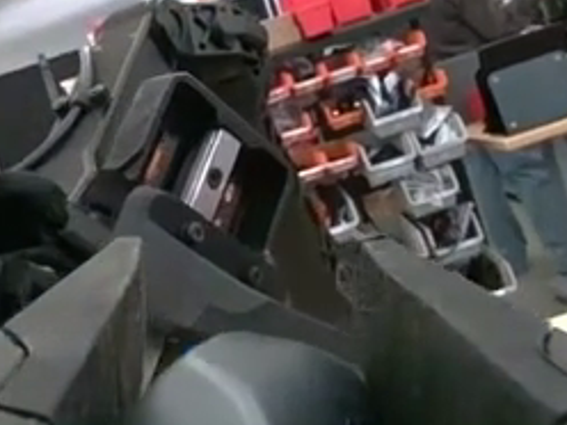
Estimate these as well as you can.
the spot at pixel (x=362, y=197) depth (from camera)	2.23 metres
the spot at pixel (x=21, y=51) depth from viewpoint	4.32 metres
depth at the spot at pixel (x=524, y=158)	2.69 metres
the spot at pixel (x=376, y=215) camera range	2.23 metres
nearest to cam (the spot at pixel (x=488, y=410)|the spot at pixel (x=259, y=202))	the spot at pixel (x=488, y=410)
